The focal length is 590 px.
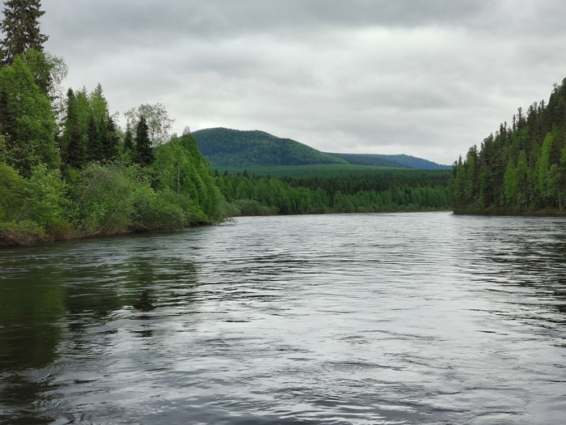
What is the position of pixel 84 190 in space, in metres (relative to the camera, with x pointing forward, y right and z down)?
(62.16, -20.91, -2.30)

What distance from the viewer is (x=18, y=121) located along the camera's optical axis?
6238cm

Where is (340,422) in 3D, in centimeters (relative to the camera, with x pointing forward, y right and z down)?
(866, 85, 307)

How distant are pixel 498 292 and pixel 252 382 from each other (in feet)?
45.4

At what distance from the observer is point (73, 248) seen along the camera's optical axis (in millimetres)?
46781

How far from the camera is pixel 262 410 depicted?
918cm

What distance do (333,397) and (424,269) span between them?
21.5 metres

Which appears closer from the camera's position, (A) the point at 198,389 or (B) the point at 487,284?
(A) the point at 198,389

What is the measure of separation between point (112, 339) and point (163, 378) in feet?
12.5

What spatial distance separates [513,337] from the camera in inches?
555

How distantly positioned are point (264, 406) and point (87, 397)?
2.99 metres

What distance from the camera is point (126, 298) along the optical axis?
21.2 metres

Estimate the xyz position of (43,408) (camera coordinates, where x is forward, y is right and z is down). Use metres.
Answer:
(9.27, -3.77, 3.08)

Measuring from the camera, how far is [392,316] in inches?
674

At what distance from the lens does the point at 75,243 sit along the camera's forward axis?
53750 millimetres

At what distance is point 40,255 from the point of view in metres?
40.7

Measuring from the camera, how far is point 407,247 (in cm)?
4625

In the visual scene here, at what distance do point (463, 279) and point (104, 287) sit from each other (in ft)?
50.0

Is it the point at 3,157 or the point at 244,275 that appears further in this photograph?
the point at 3,157

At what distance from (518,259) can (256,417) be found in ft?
95.0

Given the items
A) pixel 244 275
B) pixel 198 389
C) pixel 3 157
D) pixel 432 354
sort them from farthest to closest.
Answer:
pixel 3 157 > pixel 244 275 > pixel 432 354 > pixel 198 389

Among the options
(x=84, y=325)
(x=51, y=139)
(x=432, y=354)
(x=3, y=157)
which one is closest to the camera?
(x=432, y=354)

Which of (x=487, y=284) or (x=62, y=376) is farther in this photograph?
(x=487, y=284)
